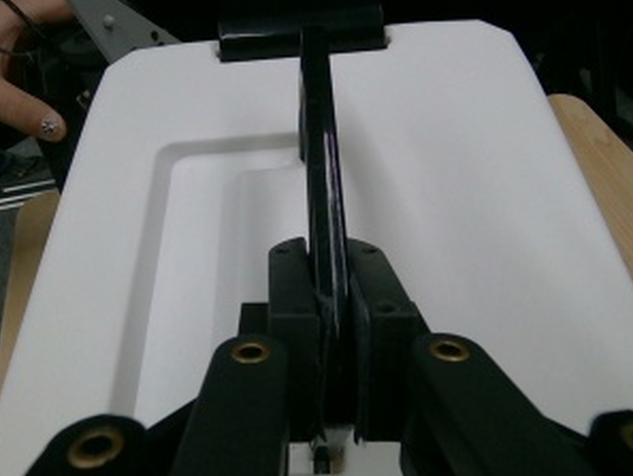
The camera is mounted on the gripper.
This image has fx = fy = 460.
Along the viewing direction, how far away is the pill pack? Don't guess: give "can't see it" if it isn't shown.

can't see it

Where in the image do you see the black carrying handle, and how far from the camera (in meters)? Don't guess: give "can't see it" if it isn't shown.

x=318, y=148, 0.100 m

